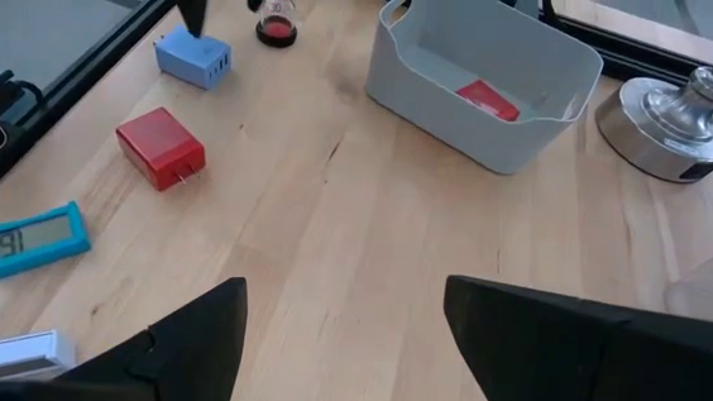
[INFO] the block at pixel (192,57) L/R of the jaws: Left.
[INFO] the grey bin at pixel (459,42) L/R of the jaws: Right.
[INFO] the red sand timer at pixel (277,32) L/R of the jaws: Left.
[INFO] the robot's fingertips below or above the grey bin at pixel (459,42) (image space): Below.
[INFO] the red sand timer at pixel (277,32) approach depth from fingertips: 40 cm.
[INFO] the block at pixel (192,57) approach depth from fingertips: 32 cm.
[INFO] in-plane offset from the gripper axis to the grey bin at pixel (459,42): Right: 15 cm; up: 9 cm.
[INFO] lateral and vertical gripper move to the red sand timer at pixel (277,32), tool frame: Left: 5 cm; up: 10 cm.
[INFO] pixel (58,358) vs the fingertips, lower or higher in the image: Lower.
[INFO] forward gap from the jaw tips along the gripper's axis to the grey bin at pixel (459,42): 41 cm.
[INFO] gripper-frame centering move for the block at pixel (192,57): Left: 12 cm; up: 7 cm.
